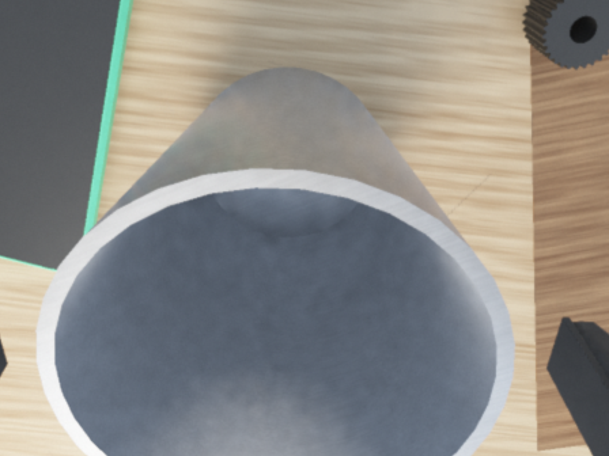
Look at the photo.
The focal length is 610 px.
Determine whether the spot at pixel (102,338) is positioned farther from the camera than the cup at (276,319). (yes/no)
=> no
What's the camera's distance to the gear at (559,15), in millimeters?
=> 158 millimeters
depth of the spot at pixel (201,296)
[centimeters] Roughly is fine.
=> 17 centimeters
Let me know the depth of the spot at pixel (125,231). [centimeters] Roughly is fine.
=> 13 centimeters
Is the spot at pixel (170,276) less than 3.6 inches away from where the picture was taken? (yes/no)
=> no
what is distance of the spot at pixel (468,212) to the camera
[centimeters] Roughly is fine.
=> 21 centimeters
